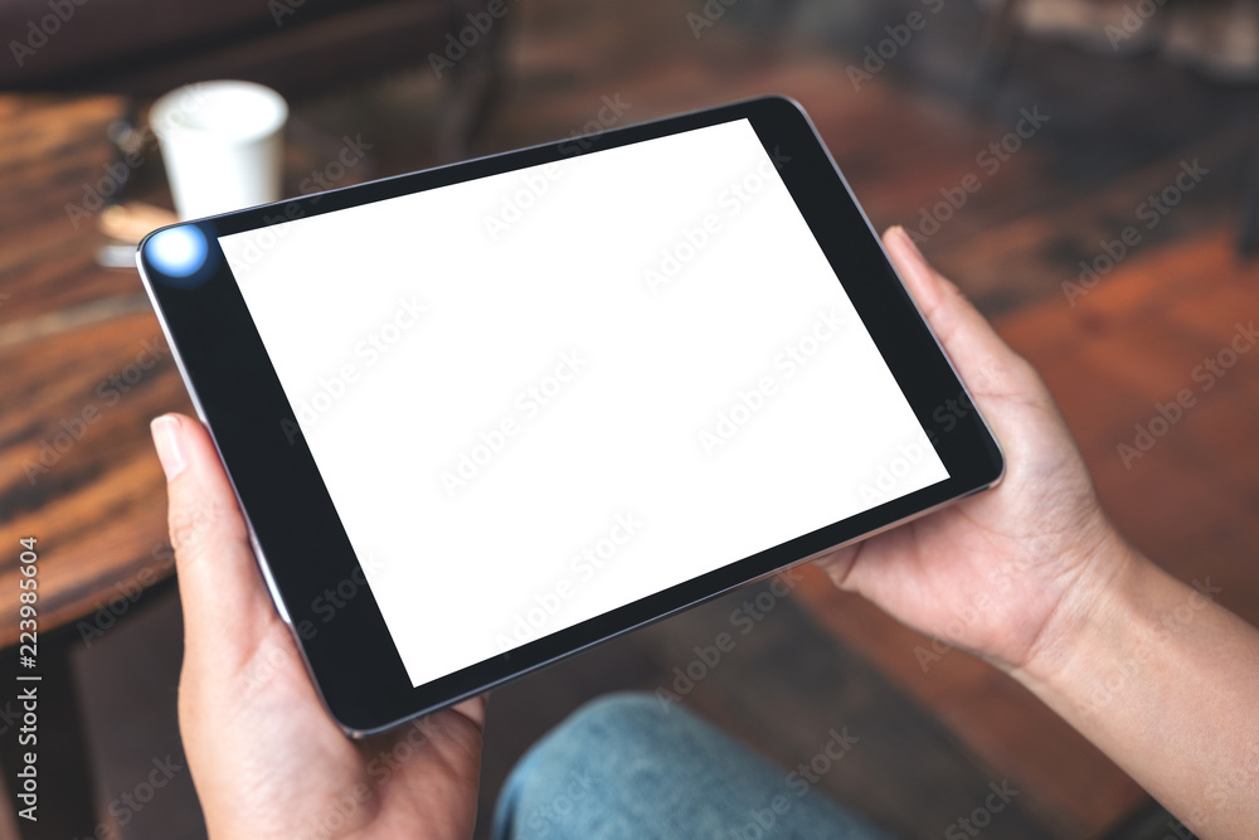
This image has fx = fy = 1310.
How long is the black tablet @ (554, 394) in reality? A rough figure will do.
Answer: 22 cm.
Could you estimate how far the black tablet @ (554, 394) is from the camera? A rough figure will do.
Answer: 41 cm.
